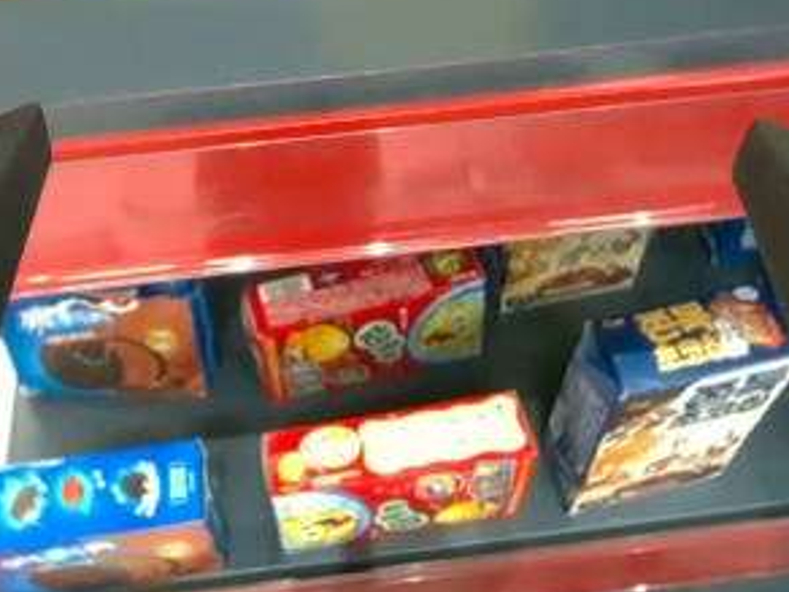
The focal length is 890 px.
Operator: What would the chocolate box at (395, 471) measure tip to tip? No need to be exact.
Robot: 5 inches.
